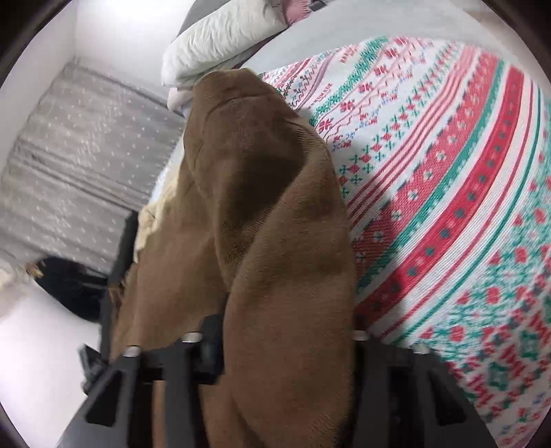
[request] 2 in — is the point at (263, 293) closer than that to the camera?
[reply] no
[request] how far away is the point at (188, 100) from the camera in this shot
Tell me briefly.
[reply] Maybe 48.6 in.
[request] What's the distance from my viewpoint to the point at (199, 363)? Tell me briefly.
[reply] About 2.7 in.
